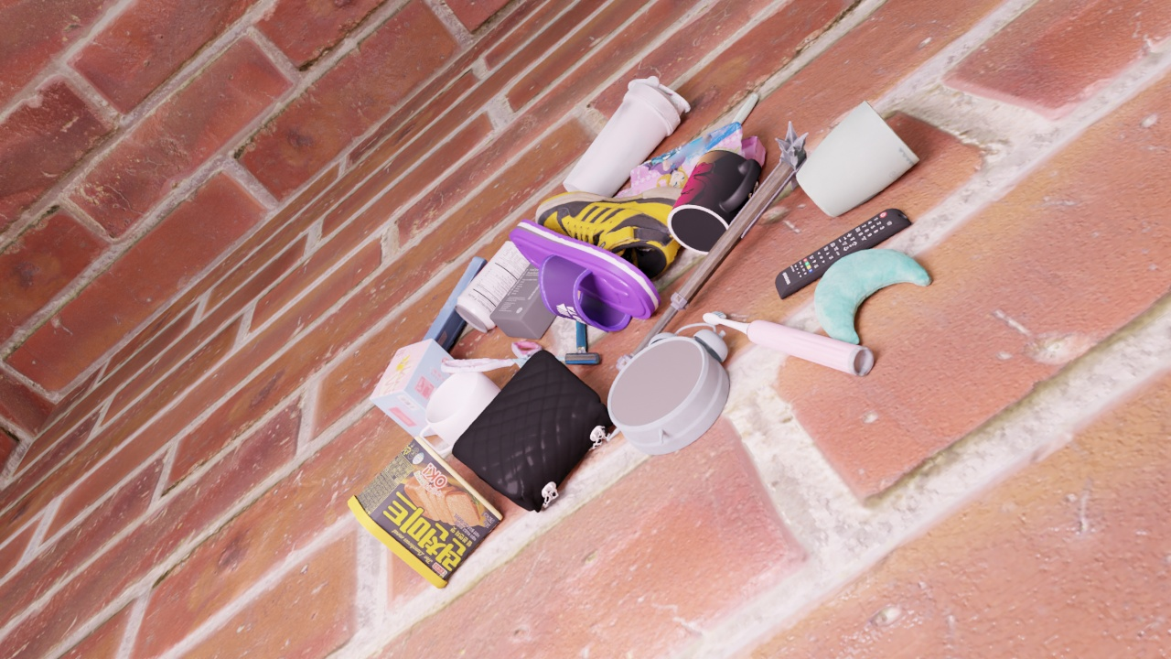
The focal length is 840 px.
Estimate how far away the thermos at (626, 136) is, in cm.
130.4
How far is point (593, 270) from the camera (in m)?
1.005
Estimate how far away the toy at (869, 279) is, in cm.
78.8
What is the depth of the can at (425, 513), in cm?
90.0
